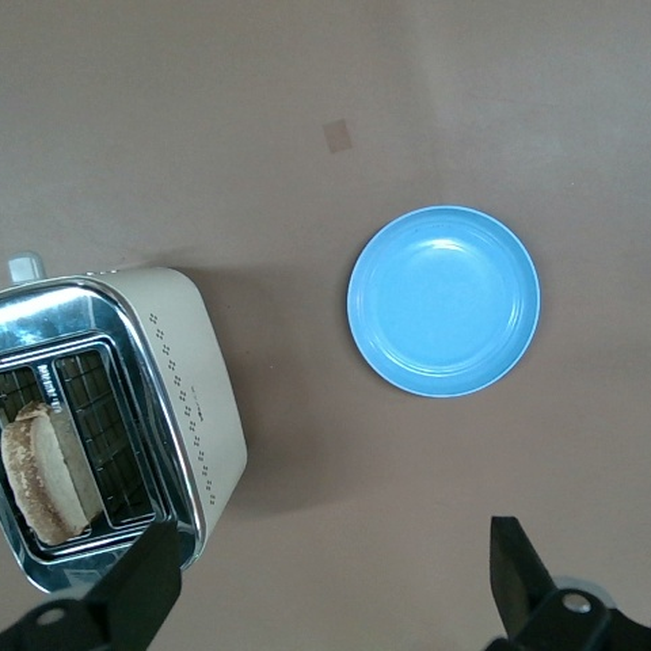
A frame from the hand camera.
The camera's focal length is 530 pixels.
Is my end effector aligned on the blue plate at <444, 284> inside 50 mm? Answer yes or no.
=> No
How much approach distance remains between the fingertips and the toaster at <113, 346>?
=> 222 mm
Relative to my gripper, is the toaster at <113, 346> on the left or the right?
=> Left
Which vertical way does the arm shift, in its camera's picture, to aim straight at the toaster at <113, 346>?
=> Up
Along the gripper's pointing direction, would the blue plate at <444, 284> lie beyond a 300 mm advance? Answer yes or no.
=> Yes
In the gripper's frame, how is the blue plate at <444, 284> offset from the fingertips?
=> 85 mm to the right, 77 mm up and 397 mm forward
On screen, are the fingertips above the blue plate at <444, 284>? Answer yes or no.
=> No
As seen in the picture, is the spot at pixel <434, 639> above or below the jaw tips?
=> Below
